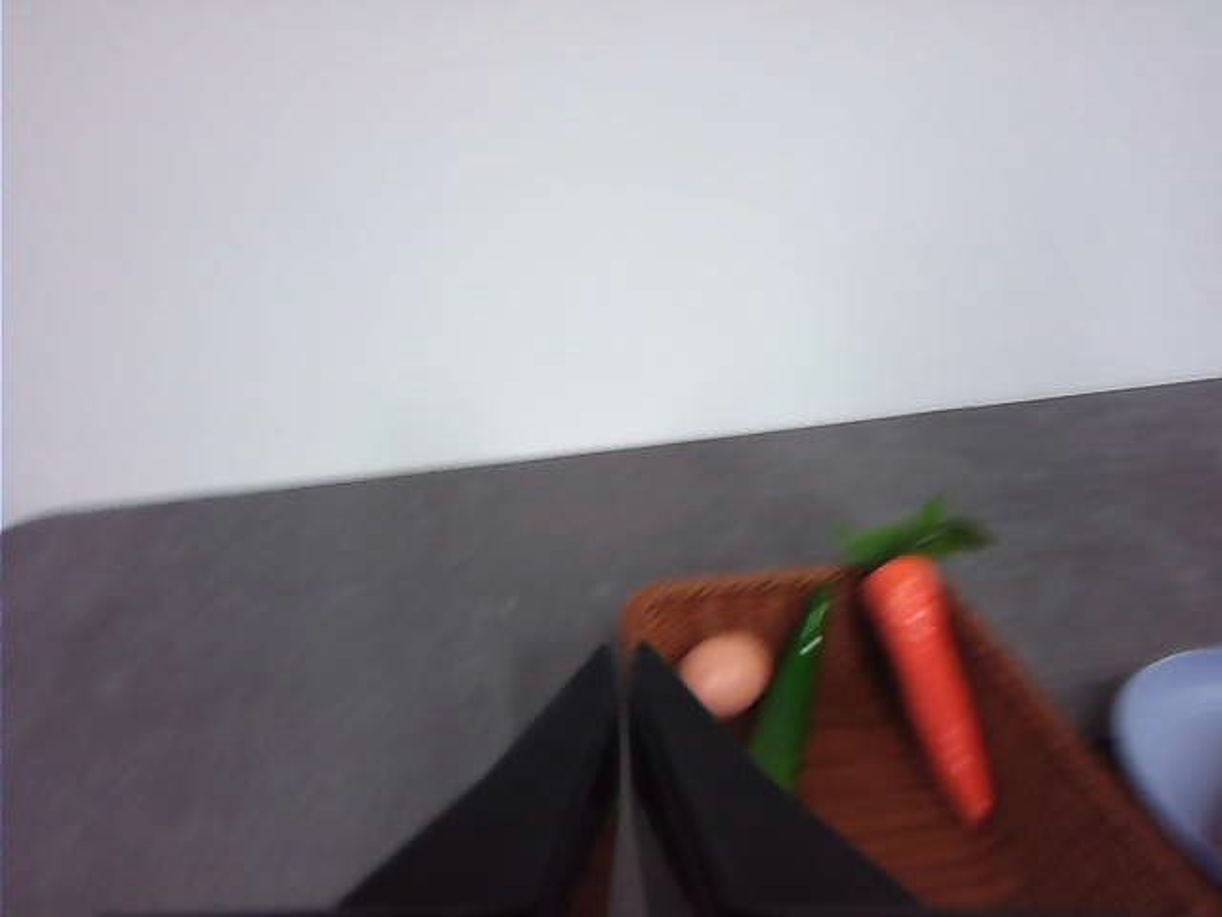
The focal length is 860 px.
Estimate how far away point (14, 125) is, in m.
0.602
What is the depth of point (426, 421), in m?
0.759
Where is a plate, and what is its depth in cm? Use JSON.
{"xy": [1175, 747], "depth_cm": 47.6}
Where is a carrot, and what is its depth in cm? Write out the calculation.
Position in the image: (930, 679)
Edge pixels: (891, 560), (989, 813)
Size in pixels = sqrt((989 - 891)^2 + (813 - 560)^2) = 271 px
Real size: about 13.7 cm
Distance from the camera = focal length * real size / size in pixels = 860 * 13.7 / 271 = 43.5 cm
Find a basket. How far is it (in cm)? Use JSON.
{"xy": [1032, 841], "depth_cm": 40.6}
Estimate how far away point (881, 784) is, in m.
0.455
